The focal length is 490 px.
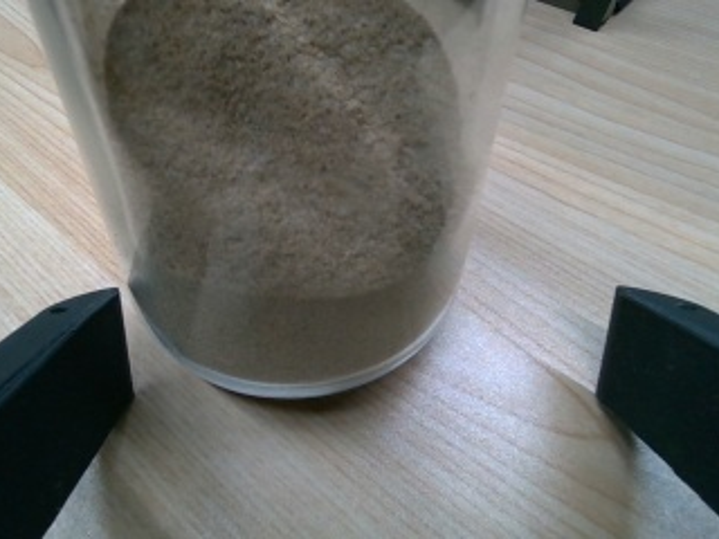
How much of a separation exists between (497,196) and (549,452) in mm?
50

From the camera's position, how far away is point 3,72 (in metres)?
0.112

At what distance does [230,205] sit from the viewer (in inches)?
1.65

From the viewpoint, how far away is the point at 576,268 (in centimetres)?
9.0

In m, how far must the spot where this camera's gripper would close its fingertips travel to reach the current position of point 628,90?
0.086

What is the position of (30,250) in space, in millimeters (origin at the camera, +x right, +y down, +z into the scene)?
(-58, -3, 81)

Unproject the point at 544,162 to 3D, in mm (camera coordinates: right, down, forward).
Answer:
(39, -23, 108)

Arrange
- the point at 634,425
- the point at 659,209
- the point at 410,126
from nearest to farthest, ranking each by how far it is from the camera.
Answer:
1. the point at 410,126
2. the point at 634,425
3. the point at 659,209

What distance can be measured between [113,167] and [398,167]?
0.026 m

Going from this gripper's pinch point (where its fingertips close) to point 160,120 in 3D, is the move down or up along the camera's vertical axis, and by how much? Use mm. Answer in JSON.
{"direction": "up", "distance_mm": 18}

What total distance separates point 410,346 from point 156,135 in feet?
0.129

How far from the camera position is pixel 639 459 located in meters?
0.070

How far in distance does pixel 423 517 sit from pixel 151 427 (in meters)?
0.038

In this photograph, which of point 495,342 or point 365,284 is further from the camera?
point 495,342

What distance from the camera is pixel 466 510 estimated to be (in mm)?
64

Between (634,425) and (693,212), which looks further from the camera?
(693,212)

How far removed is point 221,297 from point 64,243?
52 millimetres

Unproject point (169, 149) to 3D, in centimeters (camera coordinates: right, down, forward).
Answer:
(-1.6, -1.0, 3.9)

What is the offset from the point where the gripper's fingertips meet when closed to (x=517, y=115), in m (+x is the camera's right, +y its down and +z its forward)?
(0.038, -0.043, 0.005)

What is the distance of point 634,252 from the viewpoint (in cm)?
9.4

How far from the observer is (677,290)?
90mm

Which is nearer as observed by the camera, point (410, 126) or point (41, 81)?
point (410, 126)

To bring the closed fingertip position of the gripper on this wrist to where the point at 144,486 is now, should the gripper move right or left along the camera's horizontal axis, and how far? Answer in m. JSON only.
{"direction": "left", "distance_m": 0.027}

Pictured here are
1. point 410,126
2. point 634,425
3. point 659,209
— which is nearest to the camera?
point 410,126

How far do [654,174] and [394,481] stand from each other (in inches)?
3.43

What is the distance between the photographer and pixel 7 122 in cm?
10.1

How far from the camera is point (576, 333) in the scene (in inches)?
3.23
